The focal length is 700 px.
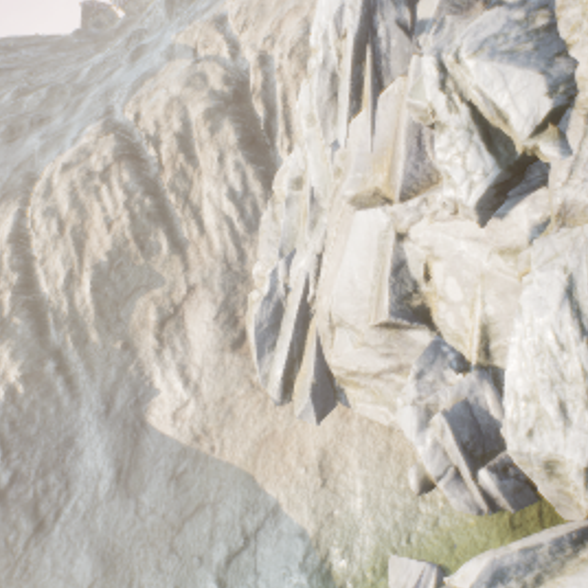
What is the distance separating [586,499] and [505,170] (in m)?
8.55

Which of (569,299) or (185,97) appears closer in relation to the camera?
(569,299)

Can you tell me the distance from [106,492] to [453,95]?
21.2 metres

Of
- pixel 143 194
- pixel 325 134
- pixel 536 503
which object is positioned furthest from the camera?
pixel 143 194

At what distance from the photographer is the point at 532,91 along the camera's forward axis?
18157 millimetres

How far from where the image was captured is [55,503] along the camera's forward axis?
3092cm

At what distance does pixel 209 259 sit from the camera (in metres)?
35.2

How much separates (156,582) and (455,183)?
57.1 ft

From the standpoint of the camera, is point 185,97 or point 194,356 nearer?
point 194,356

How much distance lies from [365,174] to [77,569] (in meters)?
19.1

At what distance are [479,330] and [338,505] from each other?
737 centimetres

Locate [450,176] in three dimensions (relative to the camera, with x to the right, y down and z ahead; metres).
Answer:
(4.54, -3.47, 20.48)

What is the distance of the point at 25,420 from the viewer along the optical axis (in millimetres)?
34237

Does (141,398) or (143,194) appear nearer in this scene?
(141,398)

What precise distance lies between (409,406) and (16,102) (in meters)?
64.7

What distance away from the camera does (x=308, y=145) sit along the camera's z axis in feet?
99.1

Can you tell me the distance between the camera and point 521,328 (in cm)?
1783

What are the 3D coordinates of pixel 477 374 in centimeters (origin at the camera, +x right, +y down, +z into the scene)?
(507, 218, 1978)

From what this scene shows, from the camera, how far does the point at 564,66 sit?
17.7m

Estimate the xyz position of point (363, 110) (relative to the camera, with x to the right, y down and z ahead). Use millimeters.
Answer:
(2493, -6782, 25630)

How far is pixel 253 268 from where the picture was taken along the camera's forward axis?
33.4m

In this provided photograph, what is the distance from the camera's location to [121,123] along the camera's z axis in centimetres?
5119

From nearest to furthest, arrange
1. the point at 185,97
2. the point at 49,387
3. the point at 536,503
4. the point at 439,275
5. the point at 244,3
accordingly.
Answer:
1. the point at 536,503
2. the point at 439,275
3. the point at 49,387
4. the point at 185,97
5. the point at 244,3
